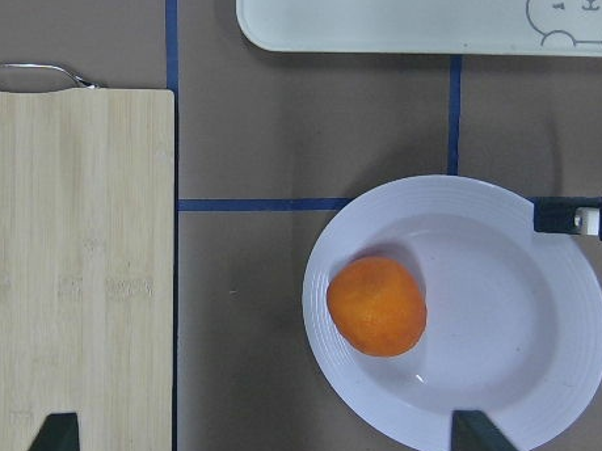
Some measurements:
The orange seen at <375, 299> is fixed in place; which horizontal direction should the white round plate seen at <513, 345> be shifted to reach it?

left

Does the orange seen at <375, 299> measure wider than 30 millimeters?

yes

